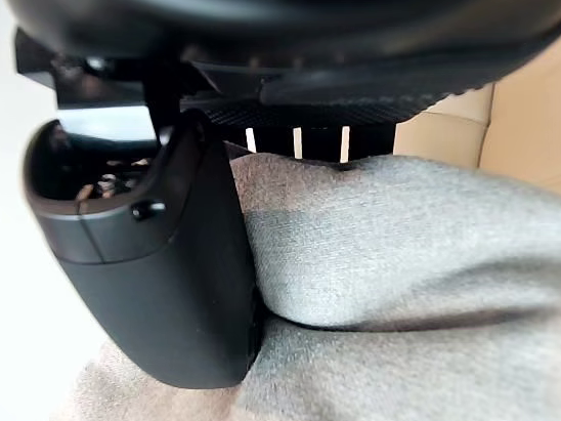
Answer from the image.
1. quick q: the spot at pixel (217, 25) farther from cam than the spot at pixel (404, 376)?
No.
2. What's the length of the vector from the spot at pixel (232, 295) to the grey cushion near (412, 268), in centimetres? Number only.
4.3
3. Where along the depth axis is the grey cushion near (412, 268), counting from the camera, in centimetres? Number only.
7.3
